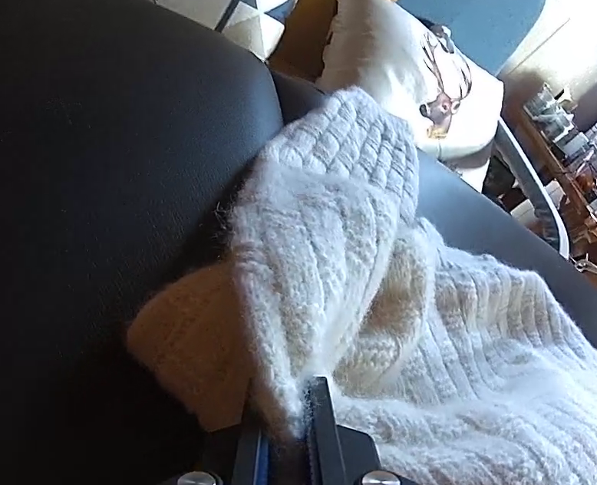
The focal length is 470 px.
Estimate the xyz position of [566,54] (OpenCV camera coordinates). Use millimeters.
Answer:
(943, -670, 1382)

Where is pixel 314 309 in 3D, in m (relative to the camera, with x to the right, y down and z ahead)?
(0.005, 0.021, 0.150)

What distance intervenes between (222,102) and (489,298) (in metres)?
0.211

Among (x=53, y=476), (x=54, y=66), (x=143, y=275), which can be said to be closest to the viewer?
(x=53, y=476)

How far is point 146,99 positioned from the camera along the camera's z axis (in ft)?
0.825

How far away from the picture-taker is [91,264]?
174mm

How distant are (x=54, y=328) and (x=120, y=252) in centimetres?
4.7

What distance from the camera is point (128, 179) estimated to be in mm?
212

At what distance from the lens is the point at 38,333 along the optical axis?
0.472ft

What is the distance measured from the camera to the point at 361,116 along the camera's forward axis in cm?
35.4

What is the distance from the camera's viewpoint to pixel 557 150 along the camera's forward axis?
1354mm

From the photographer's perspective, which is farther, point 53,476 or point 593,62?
point 593,62

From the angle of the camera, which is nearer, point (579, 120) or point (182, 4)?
point (182, 4)

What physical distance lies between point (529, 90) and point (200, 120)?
153.4 cm

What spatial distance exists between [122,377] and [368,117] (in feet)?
0.917

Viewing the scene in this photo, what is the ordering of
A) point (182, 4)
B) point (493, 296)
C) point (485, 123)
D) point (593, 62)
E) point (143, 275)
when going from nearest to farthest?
1. point (143, 275)
2. point (493, 296)
3. point (182, 4)
4. point (485, 123)
5. point (593, 62)

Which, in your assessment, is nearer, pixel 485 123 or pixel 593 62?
pixel 485 123

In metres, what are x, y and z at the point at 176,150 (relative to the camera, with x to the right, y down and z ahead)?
(-0.064, -0.050, 0.244)

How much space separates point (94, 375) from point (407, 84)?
0.787 metres

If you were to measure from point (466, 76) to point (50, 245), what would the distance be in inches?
37.39

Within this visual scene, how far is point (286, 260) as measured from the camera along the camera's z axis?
0.161 meters

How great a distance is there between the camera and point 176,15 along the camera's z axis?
1.074ft

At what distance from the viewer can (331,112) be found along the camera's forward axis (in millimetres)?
326
